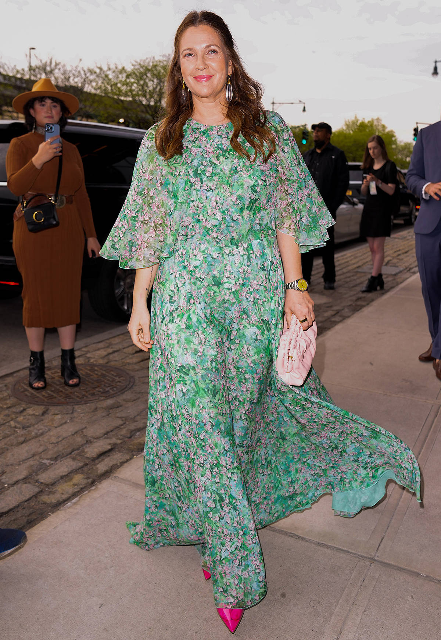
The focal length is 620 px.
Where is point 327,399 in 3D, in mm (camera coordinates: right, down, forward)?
(494, 366, 2842)

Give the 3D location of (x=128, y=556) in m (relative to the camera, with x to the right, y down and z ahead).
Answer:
(-0.42, 1.09, 2.85)

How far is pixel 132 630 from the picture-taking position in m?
2.39

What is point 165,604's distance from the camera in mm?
2535

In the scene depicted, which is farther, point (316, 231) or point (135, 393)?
point (135, 393)

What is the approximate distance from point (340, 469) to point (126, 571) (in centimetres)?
105

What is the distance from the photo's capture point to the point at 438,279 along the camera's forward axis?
5234mm

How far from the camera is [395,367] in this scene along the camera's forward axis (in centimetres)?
552

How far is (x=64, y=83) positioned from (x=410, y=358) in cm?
3981

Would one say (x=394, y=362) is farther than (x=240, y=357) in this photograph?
Yes

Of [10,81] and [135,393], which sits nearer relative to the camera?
[135,393]

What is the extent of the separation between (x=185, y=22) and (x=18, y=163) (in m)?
2.54

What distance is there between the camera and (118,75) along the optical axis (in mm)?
41438

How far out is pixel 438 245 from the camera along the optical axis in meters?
5.19

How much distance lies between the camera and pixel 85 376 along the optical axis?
5.26 metres

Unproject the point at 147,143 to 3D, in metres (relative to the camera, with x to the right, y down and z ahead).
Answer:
(-0.29, -0.70, 2.48)

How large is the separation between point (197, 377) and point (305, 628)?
107 cm

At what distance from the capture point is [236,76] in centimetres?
248

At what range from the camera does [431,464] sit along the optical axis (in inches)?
146

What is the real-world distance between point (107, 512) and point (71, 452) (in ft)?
2.60

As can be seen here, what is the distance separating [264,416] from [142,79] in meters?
41.9

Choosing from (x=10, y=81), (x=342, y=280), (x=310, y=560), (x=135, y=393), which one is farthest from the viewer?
(x=10, y=81)

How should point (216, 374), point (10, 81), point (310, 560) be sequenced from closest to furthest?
1. point (216, 374)
2. point (310, 560)
3. point (10, 81)
